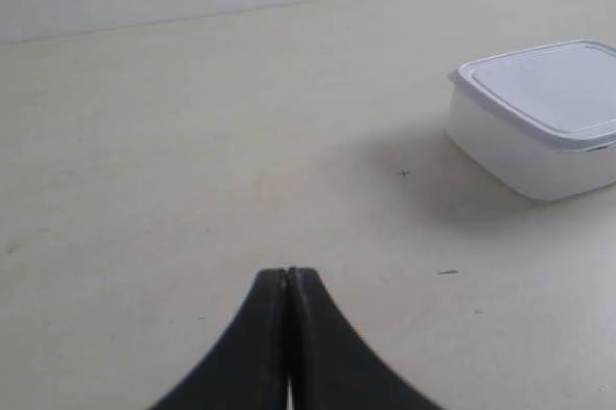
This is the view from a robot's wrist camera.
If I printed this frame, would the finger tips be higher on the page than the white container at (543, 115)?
no
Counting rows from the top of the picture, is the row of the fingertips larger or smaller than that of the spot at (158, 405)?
smaller
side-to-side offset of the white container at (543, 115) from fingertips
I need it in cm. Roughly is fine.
right 19 centimetres
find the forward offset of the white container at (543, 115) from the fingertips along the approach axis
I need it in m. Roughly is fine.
0.27 metres
